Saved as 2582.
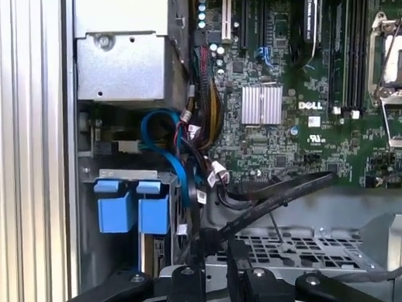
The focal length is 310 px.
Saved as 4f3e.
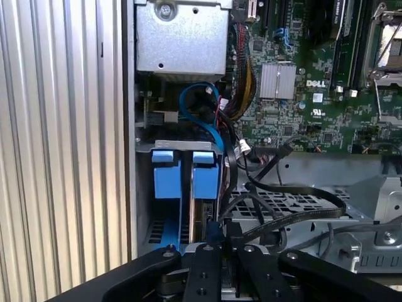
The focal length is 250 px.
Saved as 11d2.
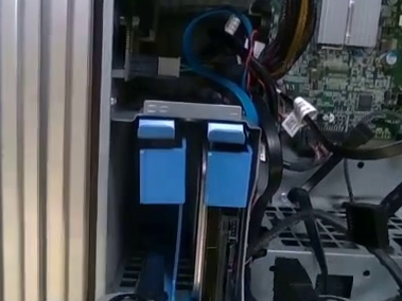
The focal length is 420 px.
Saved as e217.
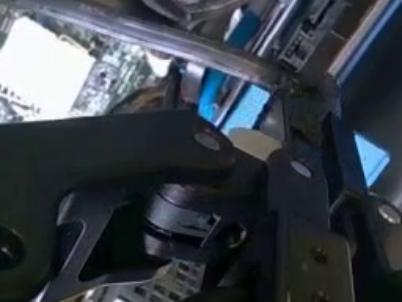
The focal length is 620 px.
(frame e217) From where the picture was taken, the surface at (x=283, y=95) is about 14.6 cm away.
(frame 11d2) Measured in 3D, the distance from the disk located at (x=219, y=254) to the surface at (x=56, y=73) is 20.8 cm.
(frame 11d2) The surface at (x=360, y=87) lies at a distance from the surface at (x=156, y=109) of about 20.1 cm.
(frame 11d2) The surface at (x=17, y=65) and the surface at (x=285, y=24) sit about 21.2 cm from each other.
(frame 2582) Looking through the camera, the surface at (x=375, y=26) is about 33.6 cm away.
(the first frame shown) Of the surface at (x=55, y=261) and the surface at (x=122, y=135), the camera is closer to the surface at (x=122, y=135).
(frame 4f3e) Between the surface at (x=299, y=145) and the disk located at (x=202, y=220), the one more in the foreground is the disk located at (x=202, y=220).
